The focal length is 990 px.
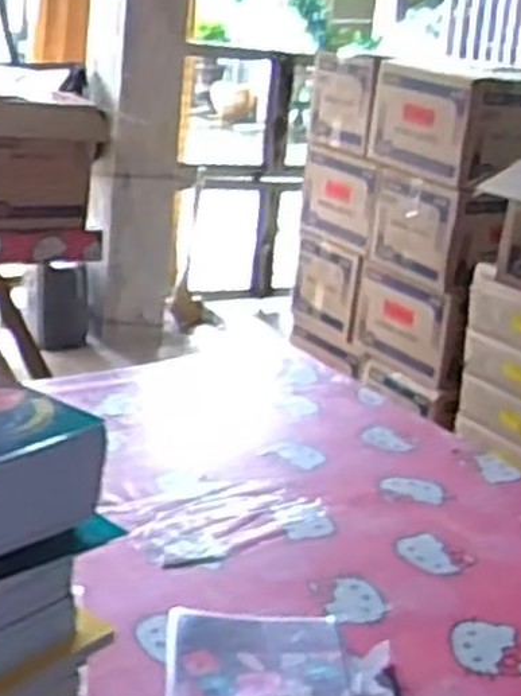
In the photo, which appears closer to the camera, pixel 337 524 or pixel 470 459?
pixel 337 524

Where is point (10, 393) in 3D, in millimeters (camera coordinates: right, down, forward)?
(-125, 22, 505)

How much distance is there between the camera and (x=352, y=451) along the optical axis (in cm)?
131.9

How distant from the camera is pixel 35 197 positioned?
2234 millimetres

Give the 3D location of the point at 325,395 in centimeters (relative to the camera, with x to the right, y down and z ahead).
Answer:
(9.8, 6.9, 150.2)

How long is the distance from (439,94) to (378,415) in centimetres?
135.0

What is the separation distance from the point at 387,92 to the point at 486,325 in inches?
28.63

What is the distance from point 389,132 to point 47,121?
101.4cm

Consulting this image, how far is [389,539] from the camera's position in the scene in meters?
1.116

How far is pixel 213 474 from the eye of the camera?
1.198 m

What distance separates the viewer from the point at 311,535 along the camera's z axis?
3.639ft

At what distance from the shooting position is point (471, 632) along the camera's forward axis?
0.979 meters

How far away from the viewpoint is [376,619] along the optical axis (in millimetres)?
981

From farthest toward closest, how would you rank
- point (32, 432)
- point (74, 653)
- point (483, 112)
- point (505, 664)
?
point (483, 112) > point (505, 664) > point (74, 653) > point (32, 432)

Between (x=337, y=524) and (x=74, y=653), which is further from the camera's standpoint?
(x=337, y=524)

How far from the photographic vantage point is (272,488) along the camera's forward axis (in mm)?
1200

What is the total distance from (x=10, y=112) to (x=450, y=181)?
1150 millimetres

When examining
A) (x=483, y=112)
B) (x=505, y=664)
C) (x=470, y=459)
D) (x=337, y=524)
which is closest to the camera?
(x=505, y=664)

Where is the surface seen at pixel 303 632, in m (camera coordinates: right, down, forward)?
(0.040, 0.255, 0.927)

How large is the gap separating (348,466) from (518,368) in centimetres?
145.7

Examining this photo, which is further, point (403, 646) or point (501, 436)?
point (501, 436)

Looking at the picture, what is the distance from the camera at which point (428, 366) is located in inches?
113.72

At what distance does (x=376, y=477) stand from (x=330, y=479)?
2.85 inches
